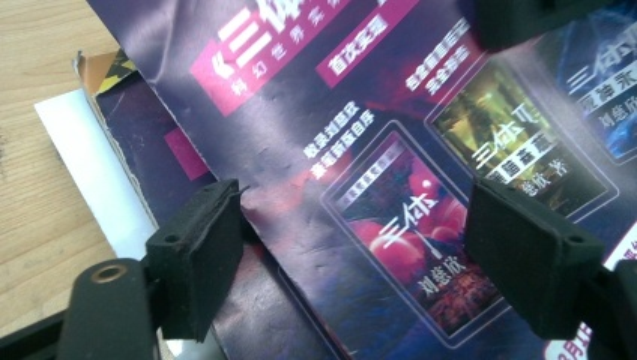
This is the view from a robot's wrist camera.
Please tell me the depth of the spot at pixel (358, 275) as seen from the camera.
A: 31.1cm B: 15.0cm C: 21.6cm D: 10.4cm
D
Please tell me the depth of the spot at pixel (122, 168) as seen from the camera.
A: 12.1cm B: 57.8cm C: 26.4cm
A
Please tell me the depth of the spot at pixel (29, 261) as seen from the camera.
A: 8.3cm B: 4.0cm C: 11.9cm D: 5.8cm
C
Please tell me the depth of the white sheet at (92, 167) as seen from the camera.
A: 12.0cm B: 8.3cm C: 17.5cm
A
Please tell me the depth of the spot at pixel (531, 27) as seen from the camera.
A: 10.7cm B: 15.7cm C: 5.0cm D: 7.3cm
A
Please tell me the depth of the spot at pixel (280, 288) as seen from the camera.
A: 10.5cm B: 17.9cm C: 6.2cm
A
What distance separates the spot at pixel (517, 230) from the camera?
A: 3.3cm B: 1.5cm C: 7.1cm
C
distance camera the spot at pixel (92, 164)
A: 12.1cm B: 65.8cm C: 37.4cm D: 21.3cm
A
